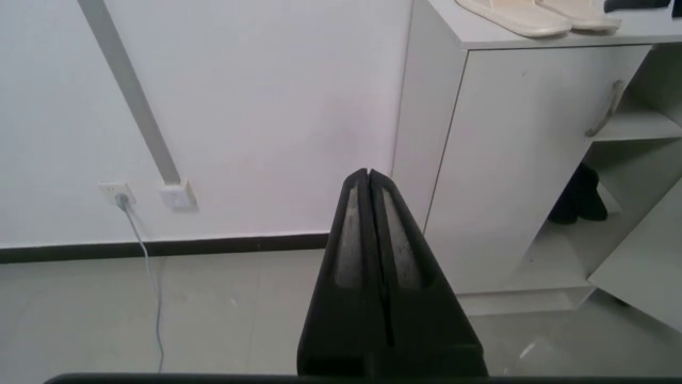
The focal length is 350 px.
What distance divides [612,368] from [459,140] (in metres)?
0.719

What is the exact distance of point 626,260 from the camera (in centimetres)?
67.6

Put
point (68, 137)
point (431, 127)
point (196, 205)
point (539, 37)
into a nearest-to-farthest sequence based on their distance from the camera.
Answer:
point (539, 37), point (431, 127), point (68, 137), point (196, 205)

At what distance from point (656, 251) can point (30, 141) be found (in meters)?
1.208

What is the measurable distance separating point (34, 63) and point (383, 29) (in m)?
0.582

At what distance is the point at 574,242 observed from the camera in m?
0.785

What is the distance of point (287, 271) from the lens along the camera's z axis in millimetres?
893

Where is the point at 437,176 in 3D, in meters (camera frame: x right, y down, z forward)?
(0.136, -0.027, 0.482)

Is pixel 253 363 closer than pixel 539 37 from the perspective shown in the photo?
No

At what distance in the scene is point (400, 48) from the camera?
0.595 metres

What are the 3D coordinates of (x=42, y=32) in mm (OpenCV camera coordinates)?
(-469, -258, 541)

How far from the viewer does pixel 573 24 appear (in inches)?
14.20

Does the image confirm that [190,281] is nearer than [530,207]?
No

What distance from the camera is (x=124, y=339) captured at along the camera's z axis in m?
0.787

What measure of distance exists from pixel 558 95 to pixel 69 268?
1.118 meters

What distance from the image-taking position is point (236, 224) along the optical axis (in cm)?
86.6

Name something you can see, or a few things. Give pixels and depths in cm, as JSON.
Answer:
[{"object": "metal handle", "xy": [611, 107], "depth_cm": 42.3}]

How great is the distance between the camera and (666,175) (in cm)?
57.3
